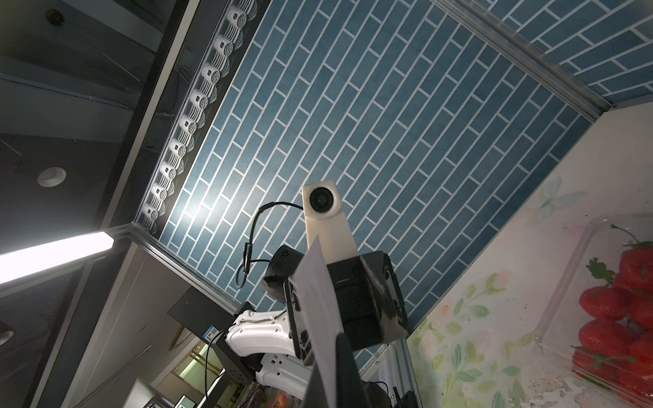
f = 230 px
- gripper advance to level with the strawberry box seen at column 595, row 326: 11.8 cm
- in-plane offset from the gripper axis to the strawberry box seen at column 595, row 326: 30.0 cm right, then 13.7 cm down
